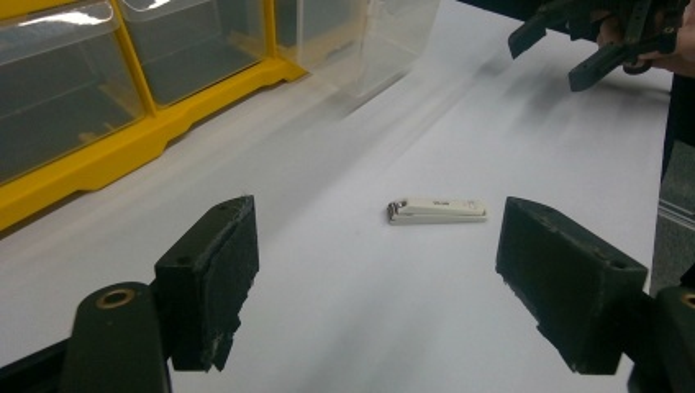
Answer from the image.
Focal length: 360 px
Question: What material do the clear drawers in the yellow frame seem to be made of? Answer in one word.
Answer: Plastic

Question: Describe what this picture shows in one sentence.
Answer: A gripper with two black jaws is open over a white surface where a small nail clipper lies, with a yellow-framed unit of clear drawers behind it.

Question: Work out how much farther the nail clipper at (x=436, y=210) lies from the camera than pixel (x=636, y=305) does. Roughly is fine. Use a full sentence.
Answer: The nail clipper at (x=436, y=210) sits deeper in the scene than pixel (x=636, y=305), by 7 inches.

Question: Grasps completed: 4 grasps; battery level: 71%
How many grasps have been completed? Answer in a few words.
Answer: 4 grasps

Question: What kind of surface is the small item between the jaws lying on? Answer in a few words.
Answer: A smooth white tabletop

